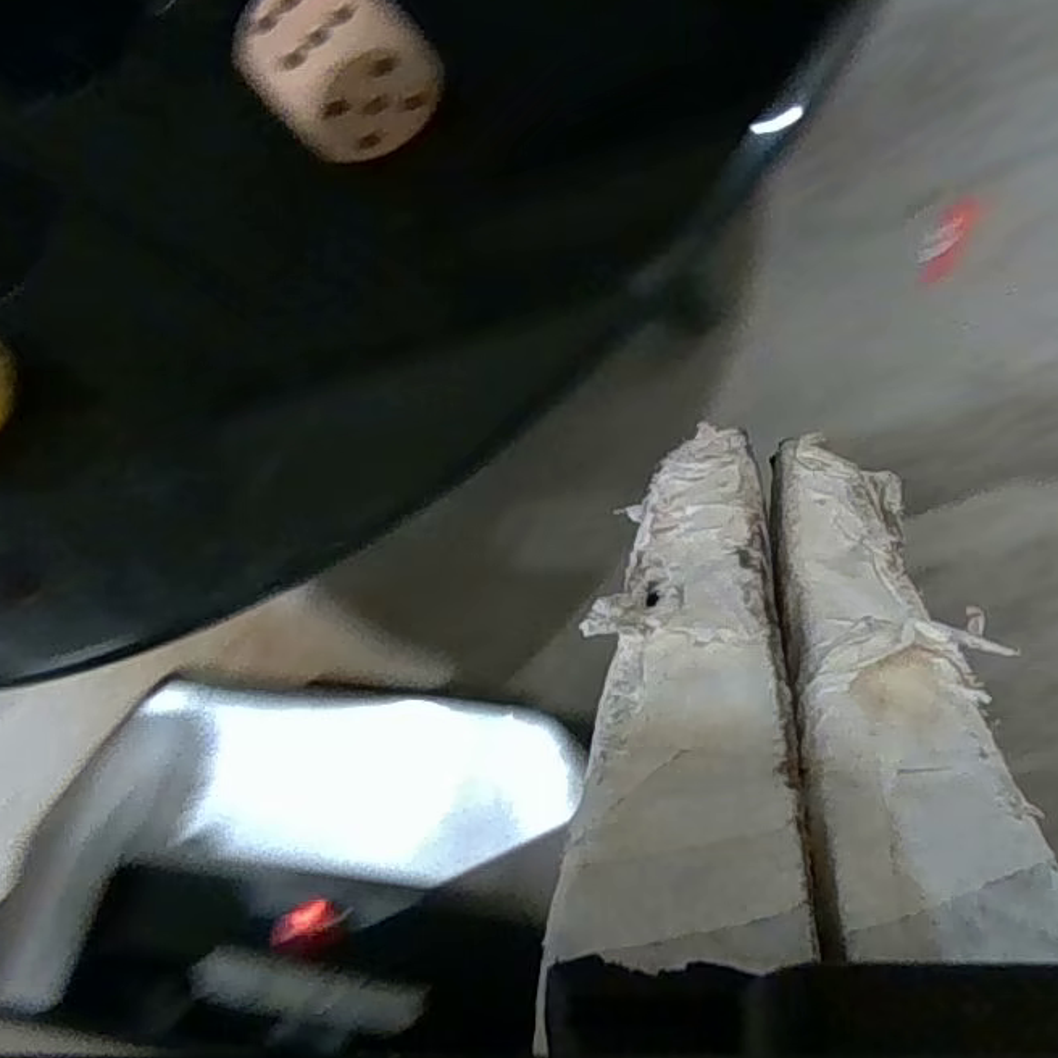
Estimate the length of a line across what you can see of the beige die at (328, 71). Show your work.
Actual size ≈ 5.7 cm
Edge pixels: (277, 117), (400, 9)
Size in the image = √((400 - 277)² + (117 - 9)²) = 164 px
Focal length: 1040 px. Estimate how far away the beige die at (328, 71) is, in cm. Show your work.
Depth = focal length × actual size / size in the image = 1040 × 5.7 / 164 = 36.1 cm
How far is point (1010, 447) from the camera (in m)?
0.735
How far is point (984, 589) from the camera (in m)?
0.720
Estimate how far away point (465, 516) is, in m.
0.854
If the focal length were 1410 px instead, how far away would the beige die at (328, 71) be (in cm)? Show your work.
Depth = focal length × actual size / size in the image = 1410 × 5.7 / 164 = 49.0 cm
